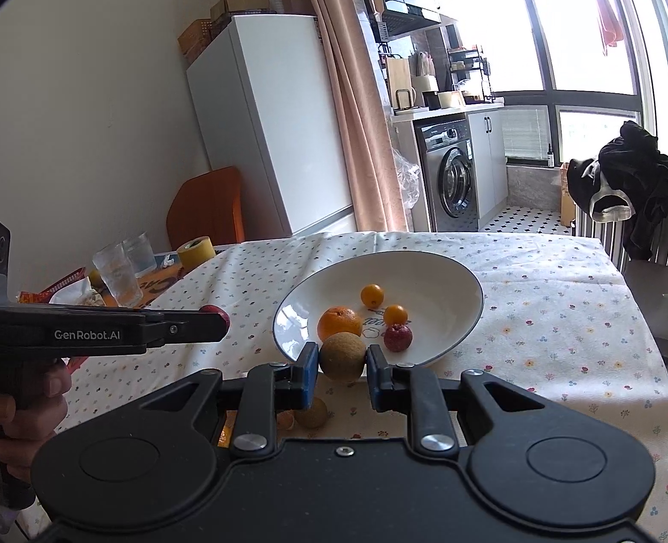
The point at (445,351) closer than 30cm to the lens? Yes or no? Yes
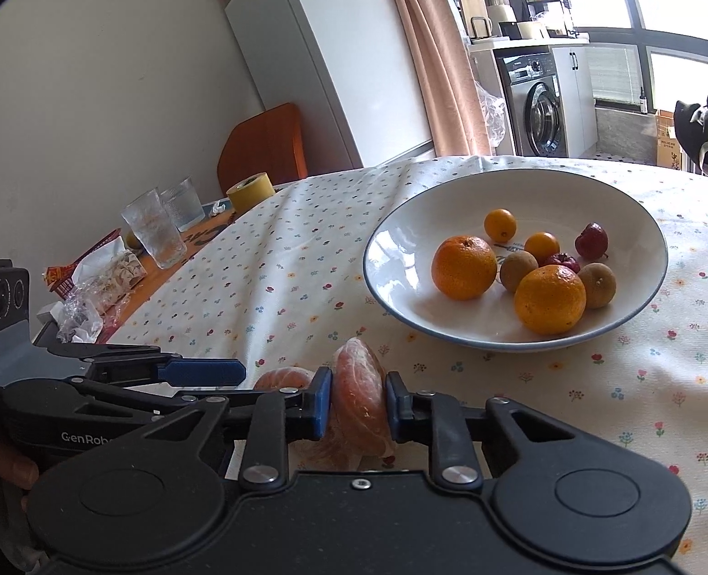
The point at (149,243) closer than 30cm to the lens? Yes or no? No
